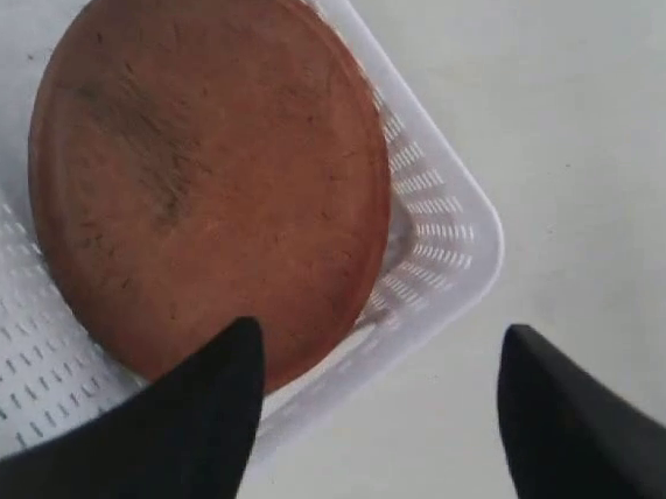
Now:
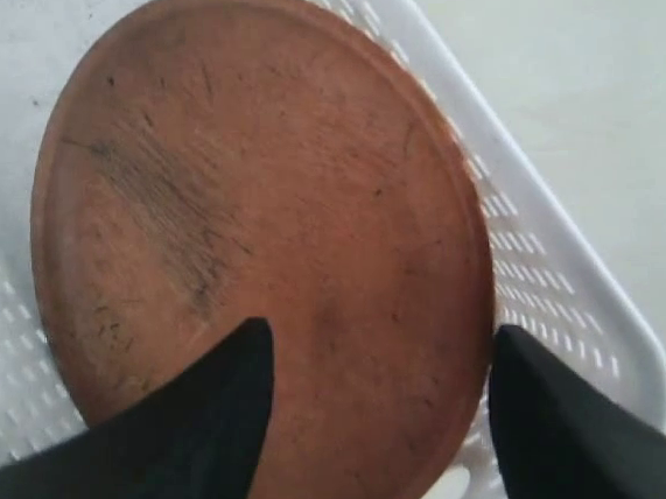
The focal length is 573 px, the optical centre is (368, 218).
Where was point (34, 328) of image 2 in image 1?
[29, 241]
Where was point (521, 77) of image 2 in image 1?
[425, 44]
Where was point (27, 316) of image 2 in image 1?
[23, 231]
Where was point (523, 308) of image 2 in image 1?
[424, 225]
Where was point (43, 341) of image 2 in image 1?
[37, 251]
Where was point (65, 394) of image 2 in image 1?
[57, 291]
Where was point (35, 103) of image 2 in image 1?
[30, 57]
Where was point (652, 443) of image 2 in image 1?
on the gripper
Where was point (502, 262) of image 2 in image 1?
[409, 189]
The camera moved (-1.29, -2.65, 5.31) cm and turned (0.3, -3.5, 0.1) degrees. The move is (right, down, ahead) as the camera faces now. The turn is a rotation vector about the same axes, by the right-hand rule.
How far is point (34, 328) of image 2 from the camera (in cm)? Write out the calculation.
In image 1: (29, 241)
Lens distortion: small
Corrected for the turn = (29, 241) rotated by (-0.3, 3.5, -0.1) degrees = (75, 244)
Shift in y = 244 - 328 = -84 px
Pixels from centre = 244 - 218 = 26 px
Depth = (focal length × move down - pixels from centre × move ahead) / shift = (573 × (-2.65) - 26 × 5.31) / (-84) = (-1518.45 - 138.06) / (-84) = -1656.51 / (-84) = 19.7 cm
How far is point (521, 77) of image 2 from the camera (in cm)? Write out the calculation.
In image 1: (425, 44)
Lens distortion: small
Corrected for the turn = (425, 44) rotated by (-0.3, 3.5, -0.1) degrees = (460, 46)
Shift in x = 460 - 521 = -61 px
Pixels from centre = 460 - 368 = 92 px
Depth = (focal length × move right - pixels from centre × move ahead) / shift = (573 × (-1.29) - 92 × 5.31) / (-61) = (-739.17 - 488.52) / (-61) = -1227.69 / (-61) = 20.1 cm
